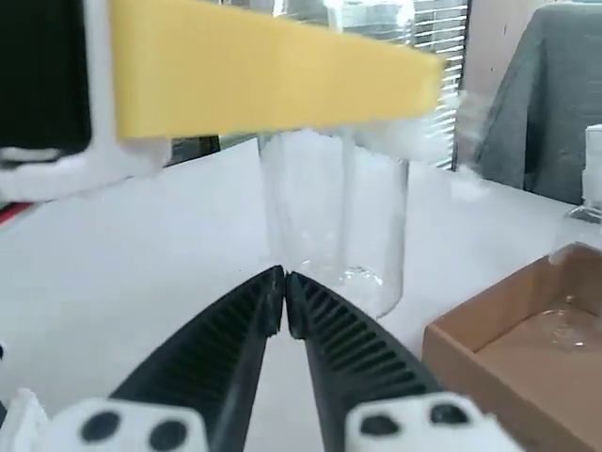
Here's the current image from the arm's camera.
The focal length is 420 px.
1. So how far away from us is the point at [143, 421] in this picture? Report lengths in millimetres.
73 millimetres
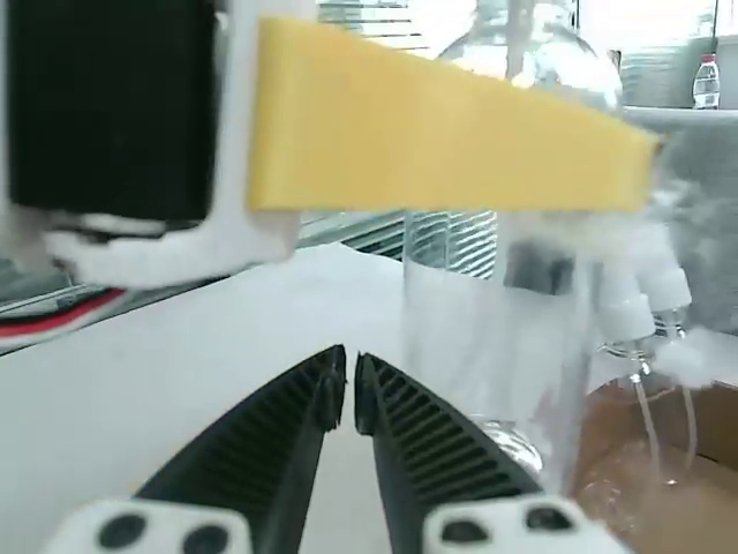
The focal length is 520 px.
2. So how far away from us is the point at [17, 461] in this picture? Report lengths in millimetres.
379 millimetres
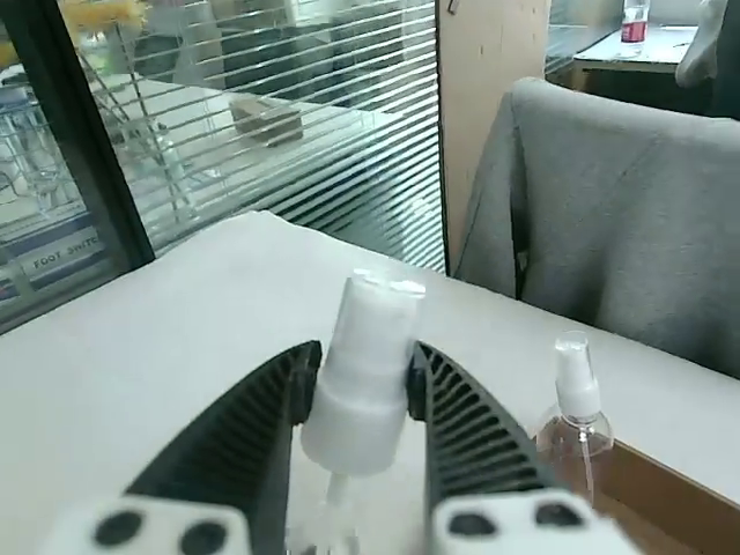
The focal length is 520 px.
3. So how far away from us is the point at [470, 474] in this picture? Report lengths in millimetres.
88 millimetres
